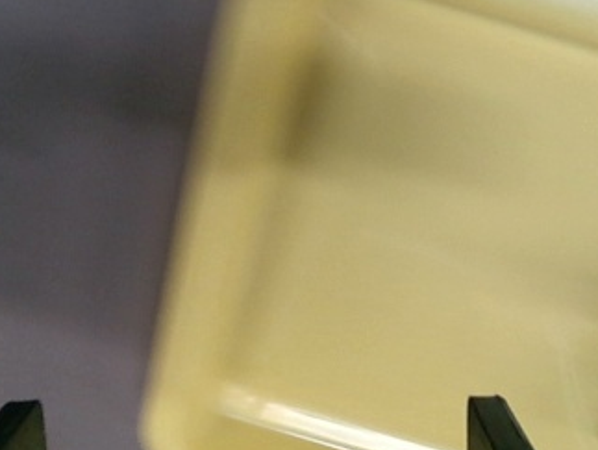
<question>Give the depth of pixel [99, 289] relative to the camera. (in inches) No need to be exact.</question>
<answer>~13in.</answer>
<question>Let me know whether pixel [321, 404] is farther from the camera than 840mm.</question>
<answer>No.</answer>
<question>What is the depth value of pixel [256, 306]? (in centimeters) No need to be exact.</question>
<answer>~32cm.</answer>
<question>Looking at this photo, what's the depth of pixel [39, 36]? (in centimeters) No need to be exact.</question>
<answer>~26cm.</answer>
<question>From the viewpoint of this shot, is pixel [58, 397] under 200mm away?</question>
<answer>No.</answer>
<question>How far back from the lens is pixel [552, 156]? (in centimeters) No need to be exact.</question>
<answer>~26cm.</answer>
